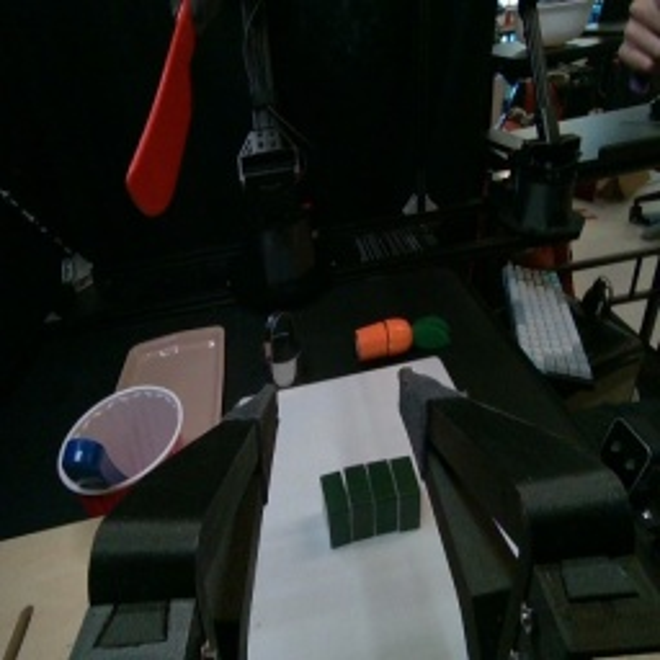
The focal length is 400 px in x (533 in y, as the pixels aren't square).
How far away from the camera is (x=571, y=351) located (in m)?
0.74

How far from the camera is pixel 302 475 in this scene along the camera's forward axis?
45.2cm

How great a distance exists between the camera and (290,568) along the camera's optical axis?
14.80 inches

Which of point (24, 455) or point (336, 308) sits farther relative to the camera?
point (336, 308)

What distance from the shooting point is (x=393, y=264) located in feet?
2.51

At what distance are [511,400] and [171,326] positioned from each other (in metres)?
0.56

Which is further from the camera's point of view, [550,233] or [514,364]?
[550,233]

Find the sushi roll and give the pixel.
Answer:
(375, 496)

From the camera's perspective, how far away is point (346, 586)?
358 millimetres

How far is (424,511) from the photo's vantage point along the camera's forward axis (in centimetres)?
40.2

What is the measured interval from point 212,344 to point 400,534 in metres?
0.39

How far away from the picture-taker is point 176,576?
0.06m

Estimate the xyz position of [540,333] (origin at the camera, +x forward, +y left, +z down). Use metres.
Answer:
(0.789, -0.418, -0.005)

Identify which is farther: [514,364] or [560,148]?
[560,148]

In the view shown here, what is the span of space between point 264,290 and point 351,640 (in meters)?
0.50

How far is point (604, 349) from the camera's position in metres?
0.83

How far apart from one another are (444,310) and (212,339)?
0.38 m

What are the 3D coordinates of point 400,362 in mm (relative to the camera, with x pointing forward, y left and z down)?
(576, -102, 27)
